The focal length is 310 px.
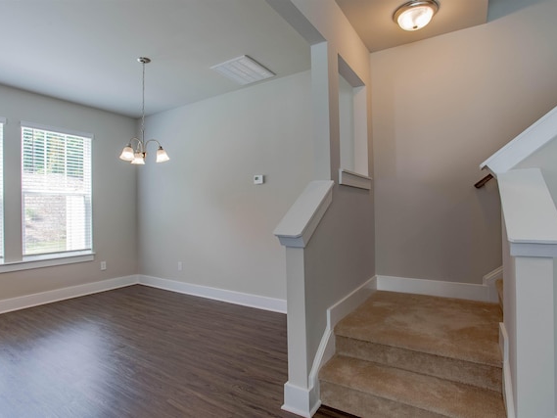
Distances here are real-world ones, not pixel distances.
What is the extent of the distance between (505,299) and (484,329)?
35cm

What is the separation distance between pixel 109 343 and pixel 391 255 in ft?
9.24

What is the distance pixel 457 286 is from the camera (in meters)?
2.79

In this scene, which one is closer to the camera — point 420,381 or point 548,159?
point 548,159

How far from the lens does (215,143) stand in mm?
4183

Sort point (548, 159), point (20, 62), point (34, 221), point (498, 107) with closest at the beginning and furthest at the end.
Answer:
point (548, 159)
point (498, 107)
point (20, 62)
point (34, 221)

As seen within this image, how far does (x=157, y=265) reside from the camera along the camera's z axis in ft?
16.0

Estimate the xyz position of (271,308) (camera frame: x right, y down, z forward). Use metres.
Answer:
(-0.09, 1.19, 3.66)

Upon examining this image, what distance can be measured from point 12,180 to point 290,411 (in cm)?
423

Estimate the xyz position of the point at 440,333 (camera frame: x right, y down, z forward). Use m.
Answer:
(1.05, 0.81, 2.02)

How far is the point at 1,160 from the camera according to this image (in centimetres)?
369

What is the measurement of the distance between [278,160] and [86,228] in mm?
3149

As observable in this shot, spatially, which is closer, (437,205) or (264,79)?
(437,205)

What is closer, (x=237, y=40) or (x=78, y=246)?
(x=237, y=40)

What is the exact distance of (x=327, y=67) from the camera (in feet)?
6.98

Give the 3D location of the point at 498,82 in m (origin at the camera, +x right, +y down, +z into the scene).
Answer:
(1.84, -1.06, 2.61)

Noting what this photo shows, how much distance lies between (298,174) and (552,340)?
2.61 meters

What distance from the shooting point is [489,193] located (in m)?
2.66

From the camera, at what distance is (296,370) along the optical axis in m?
1.82

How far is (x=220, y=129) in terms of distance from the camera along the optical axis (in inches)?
163

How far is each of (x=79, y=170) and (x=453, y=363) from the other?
16.3 feet

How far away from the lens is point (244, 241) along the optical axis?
393cm

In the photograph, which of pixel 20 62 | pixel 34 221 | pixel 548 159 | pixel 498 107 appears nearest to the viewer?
pixel 548 159
